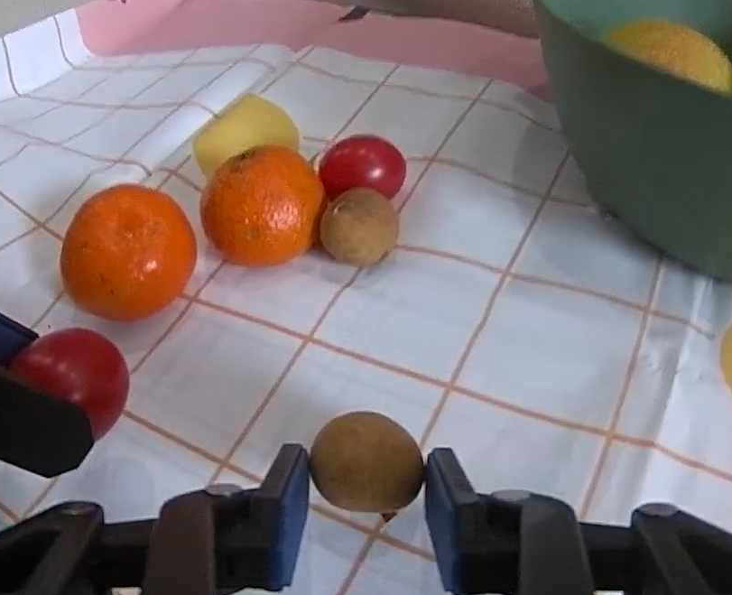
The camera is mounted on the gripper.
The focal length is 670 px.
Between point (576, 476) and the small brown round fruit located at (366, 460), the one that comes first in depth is the small brown round fruit located at (366, 460).
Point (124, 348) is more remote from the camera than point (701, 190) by 4.2 cm.
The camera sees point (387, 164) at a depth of 24.0 cm.
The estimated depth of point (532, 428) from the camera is 18.1 cm.
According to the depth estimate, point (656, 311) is 20.2 cm from the camera.
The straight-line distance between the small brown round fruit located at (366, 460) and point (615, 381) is 8.6 cm.
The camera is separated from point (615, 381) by 18.6 cm.
